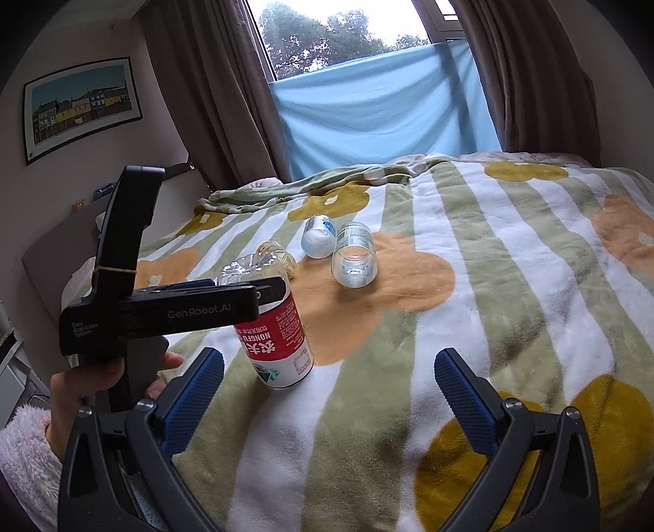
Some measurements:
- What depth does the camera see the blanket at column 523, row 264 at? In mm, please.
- approximately 253 mm
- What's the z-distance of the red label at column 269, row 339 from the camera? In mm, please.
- approximately 208 mm
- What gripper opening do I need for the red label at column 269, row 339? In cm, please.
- approximately 5.8 cm
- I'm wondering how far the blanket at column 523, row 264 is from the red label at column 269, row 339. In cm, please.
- approximately 31.5 cm
